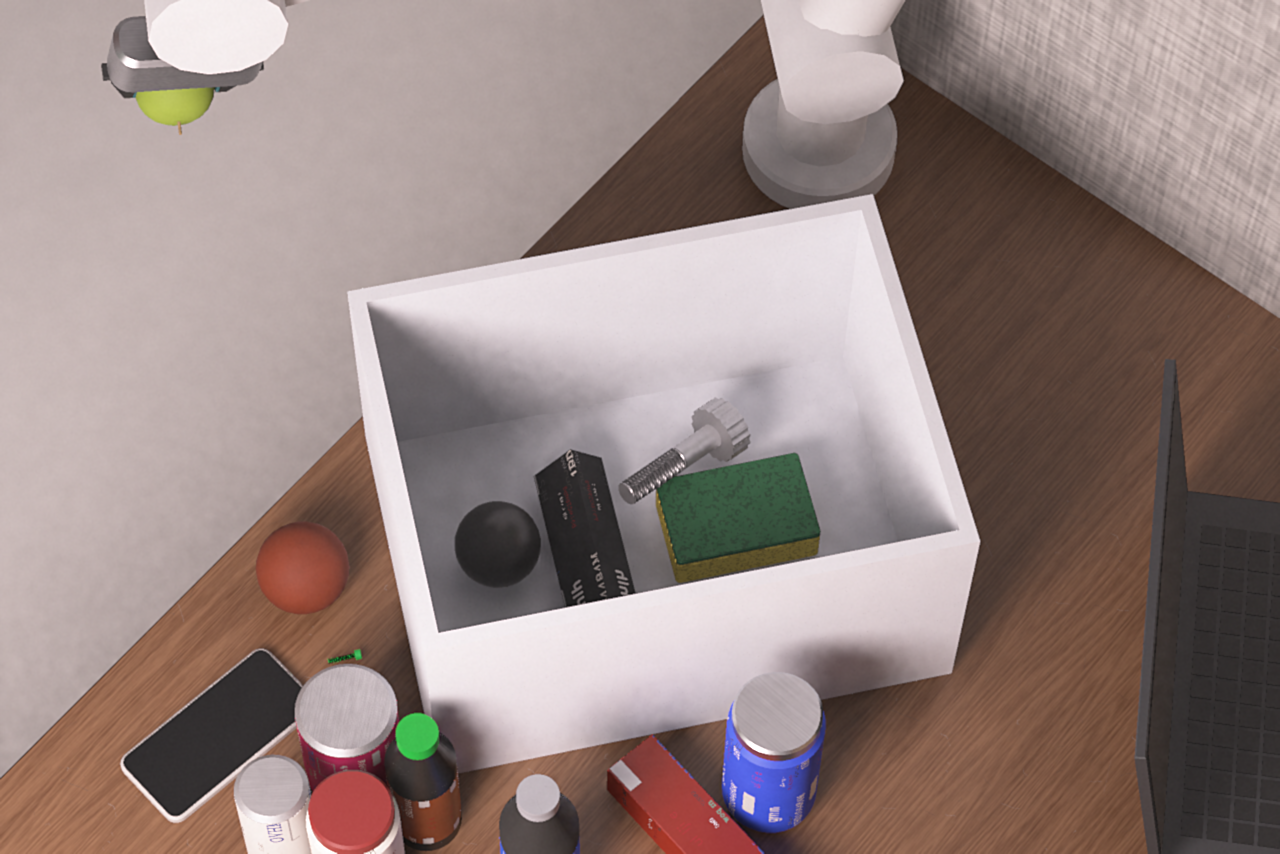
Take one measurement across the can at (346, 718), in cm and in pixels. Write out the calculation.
Physical span: about 7.7 cm
Edges: (342, 664), (351, 769)
Span in pixels = sqrt((351 - 342)^2 + (769 - 664)^2) = 105 px
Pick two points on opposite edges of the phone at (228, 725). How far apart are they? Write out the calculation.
Physical span: about 14.3 cm
Edges: (145, 794), (291, 674)
Span in pixels = sqrt((291 - 145)^2 + (794 - 674)^2) = 189 px
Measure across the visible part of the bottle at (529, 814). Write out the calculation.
Physical span: about 5.3 cm
Edges: (501, 814), (577, 814)
Span in pixels = 577 - 501 = 76 px
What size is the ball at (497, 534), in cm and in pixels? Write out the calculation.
Physical span: about 6.6 cm
Edges: (497, 501), (497, 587)
Span in pixels = 587 - 501 = 86 px
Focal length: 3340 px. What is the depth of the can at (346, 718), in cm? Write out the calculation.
Distance = focal length * physical span / span in pixels = 3340 * 7.7 / 105 = 244.9 cm
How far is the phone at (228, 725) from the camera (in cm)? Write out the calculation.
Distance = focal length * physical span / span in pixels = 3340 * 14.3 / 189 = 252.7 cm
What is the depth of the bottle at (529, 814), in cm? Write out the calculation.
Distance = focal length * physical span / span in pixels = 3340 * 5.3 / 76 = 232.9 cm
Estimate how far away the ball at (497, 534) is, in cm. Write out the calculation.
Distance = focal length * physical span / span in pixels = 3340 * 6.6 / 86 = 256.3 cm
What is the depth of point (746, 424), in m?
2.602
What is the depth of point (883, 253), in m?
2.483
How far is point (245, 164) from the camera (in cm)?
353.4
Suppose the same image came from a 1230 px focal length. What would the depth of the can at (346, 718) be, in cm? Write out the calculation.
Distance = focal length * physical span / span in pixels = 1230 * 7.7 / 105 = 90.2 cm
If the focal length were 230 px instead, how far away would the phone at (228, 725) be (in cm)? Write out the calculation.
Distance = focal length * physical span / span in pixels = 230 * 14.3 / 189 = 17.4 cm
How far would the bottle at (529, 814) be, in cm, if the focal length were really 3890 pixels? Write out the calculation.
Distance = focal length * physical span / span in pixels = 3890 * 5.3 / 76 = 271.3 cm
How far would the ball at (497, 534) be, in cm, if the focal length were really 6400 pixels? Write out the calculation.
Distance = focal length * physical span / span in pixels = 6400 * 6.6 / 86 = 491.2 cm
